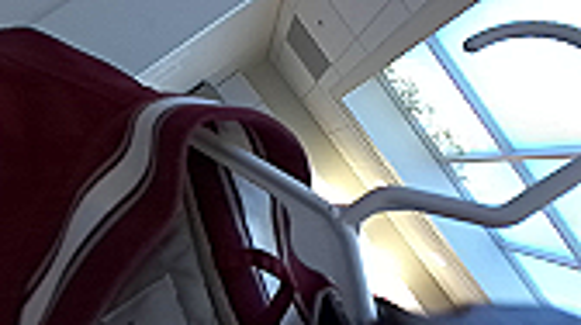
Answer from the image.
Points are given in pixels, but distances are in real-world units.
How far off is point <195, 25> from point <167, 19>? Answer: 3.0 cm
Report the depth value at point <195, 25>. Answer: 35.5 cm
What distance separates point <167, 19> from the camera? Answer: 34.7 cm
